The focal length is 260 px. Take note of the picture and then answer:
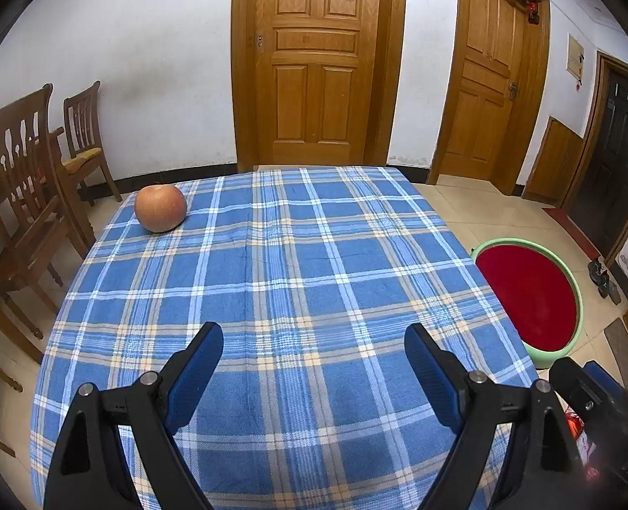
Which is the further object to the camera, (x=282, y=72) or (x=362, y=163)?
(x=362, y=163)

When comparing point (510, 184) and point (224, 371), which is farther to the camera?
point (510, 184)

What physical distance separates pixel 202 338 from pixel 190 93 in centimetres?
160.1

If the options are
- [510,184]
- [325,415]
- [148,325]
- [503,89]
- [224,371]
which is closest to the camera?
[325,415]

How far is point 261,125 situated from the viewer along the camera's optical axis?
1569 millimetres

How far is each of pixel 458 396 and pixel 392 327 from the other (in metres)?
0.163

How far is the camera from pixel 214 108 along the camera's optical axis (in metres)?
1.245

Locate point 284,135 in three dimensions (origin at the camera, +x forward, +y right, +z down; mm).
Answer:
(1635, -205, -838)

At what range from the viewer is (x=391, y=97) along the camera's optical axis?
4.172 ft

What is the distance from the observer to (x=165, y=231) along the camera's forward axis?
310 millimetres

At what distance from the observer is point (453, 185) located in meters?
1.744

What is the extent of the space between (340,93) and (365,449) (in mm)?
1784

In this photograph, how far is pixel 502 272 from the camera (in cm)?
39.9

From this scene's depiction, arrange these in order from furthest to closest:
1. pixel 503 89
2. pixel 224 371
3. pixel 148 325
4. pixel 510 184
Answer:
pixel 510 184, pixel 503 89, pixel 148 325, pixel 224 371

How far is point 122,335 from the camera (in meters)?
0.193

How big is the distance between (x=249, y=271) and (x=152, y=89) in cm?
158.8

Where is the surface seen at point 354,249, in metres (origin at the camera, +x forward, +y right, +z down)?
(0.295, 0.048, -0.007)

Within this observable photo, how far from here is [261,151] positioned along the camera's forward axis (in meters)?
1.698

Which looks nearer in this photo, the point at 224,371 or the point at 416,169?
the point at 224,371

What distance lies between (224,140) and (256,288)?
145.9cm

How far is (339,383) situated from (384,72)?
1.629 meters

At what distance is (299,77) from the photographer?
4.457 ft

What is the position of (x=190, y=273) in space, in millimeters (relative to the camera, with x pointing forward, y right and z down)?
(260, -137, 21)
